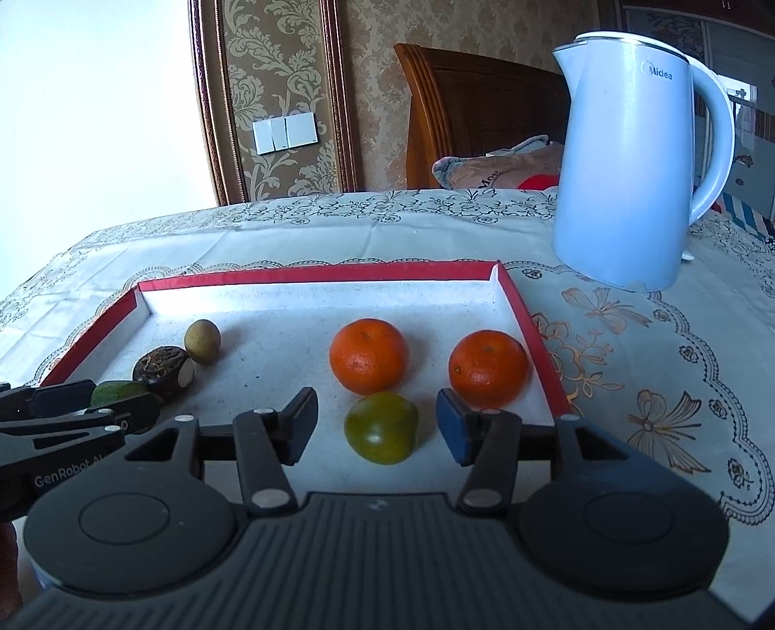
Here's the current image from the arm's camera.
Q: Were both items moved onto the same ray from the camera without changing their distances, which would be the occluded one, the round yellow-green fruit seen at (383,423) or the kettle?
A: the kettle
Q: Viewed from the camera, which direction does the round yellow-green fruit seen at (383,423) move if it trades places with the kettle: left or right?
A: right
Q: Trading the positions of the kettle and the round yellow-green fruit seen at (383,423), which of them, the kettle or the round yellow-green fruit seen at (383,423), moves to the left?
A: the kettle
